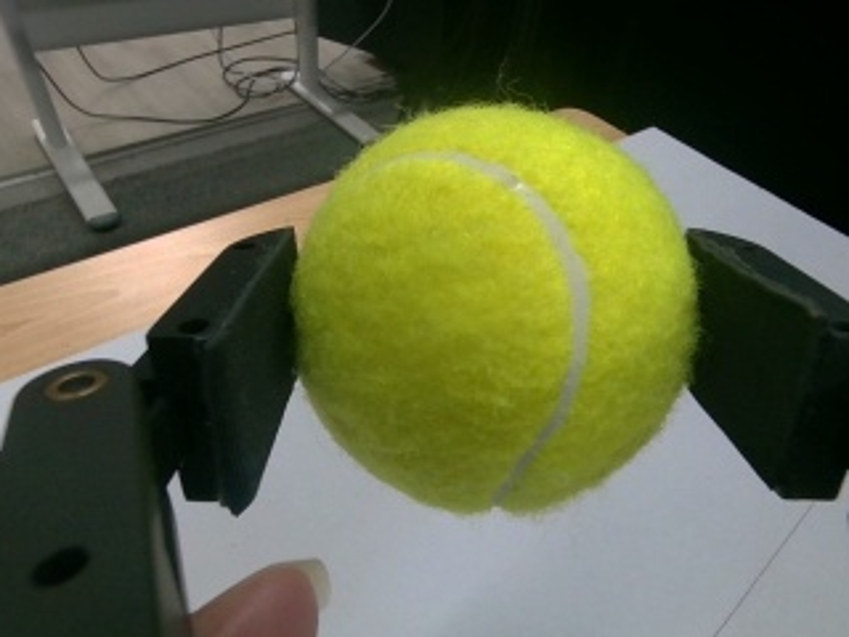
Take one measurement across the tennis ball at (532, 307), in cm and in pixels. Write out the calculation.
True span ≈ 6.7 cm
Edges: (295, 307), (693, 307)
Apparent span = 693 − 295 = 398 px
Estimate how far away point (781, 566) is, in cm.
27.4
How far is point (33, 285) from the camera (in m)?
0.364
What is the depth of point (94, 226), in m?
1.370
